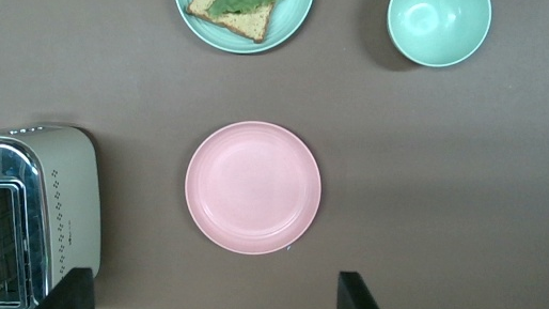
Query: Which side would I find the toaster at (27, 181) on relative to my fingers, left or right?
A. left
B. right
Result: A. left
Query: how far ahead along the gripper direction is the toaster at (27, 181)
A. 456 mm
B. 291 mm
Result: B. 291 mm
